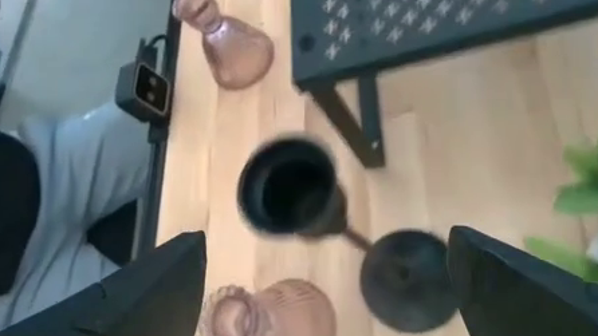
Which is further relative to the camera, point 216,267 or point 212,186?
point 212,186

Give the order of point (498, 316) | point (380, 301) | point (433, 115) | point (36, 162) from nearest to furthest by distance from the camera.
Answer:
point (498, 316), point (380, 301), point (433, 115), point (36, 162)

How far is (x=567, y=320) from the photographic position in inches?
2.68

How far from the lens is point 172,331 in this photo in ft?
0.265

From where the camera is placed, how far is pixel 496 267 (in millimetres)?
86

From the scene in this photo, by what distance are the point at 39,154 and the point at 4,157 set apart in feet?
0.202

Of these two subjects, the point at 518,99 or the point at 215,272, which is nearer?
the point at 518,99

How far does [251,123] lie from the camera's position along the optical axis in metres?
0.407

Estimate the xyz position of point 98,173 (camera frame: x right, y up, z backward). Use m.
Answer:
(-0.371, -0.010, -0.797)

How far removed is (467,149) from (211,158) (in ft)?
0.739

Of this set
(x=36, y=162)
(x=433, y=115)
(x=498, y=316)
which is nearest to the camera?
(x=498, y=316)

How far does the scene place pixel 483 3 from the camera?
0.204 meters

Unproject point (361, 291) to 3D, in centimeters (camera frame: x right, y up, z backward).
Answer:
(4.4, -8.8, -31.1)

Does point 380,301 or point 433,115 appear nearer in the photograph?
point 380,301

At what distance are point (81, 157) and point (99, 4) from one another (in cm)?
164.1

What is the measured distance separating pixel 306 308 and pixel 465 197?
0.141 meters

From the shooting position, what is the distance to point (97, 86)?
187.7 centimetres

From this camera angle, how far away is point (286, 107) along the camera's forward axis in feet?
1.306

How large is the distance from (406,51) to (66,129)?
77.6 cm

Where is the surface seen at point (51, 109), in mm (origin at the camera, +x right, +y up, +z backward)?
(-1123, 267, -1948)

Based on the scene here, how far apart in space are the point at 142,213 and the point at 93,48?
1864 millimetres

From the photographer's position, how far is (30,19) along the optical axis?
2334mm

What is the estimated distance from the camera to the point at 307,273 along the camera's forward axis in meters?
0.333
